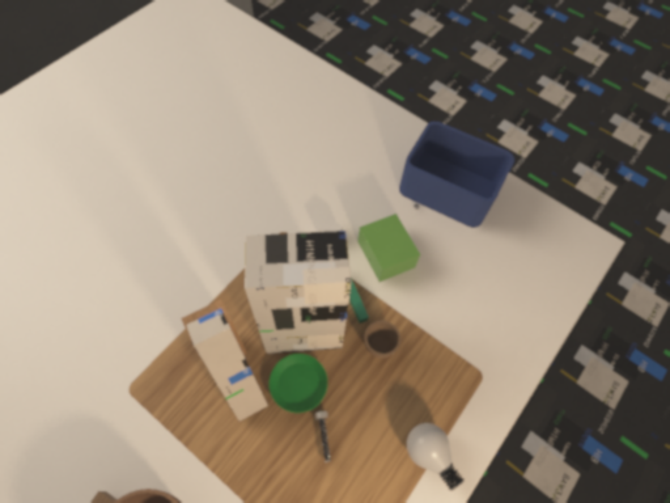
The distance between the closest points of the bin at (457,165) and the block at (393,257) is 7.0cm.
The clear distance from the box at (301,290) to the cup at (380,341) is 3.2cm.
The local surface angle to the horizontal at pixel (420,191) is 90 deg.
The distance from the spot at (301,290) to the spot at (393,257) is 26.7cm.
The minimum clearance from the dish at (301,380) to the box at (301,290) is 0.7cm.
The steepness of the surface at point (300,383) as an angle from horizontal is 0 deg.
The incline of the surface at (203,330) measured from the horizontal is 20 deg.
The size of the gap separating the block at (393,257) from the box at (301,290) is 8.2cm.
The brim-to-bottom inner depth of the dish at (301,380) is 1.1cm.
